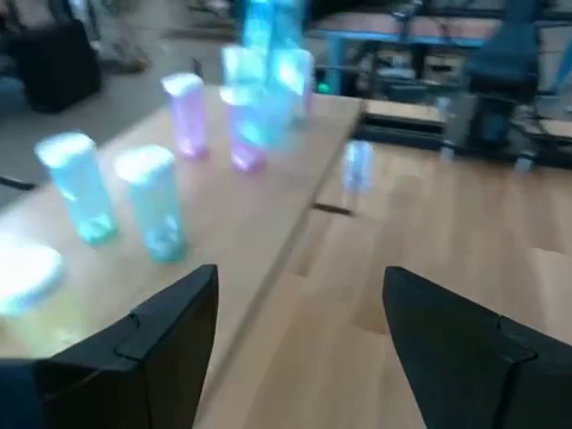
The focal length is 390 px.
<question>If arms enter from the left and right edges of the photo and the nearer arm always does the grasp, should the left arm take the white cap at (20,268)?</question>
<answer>yes</answer>
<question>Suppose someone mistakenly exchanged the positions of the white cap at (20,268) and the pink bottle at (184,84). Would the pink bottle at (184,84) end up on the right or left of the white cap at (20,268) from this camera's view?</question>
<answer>left</answer>
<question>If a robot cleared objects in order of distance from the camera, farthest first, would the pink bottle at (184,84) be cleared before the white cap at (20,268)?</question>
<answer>yes</answer>
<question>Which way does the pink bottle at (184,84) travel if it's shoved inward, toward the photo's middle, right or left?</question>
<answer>right</answer>
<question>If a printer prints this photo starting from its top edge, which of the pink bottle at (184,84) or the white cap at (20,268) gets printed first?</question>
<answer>the pink bottle</answer>
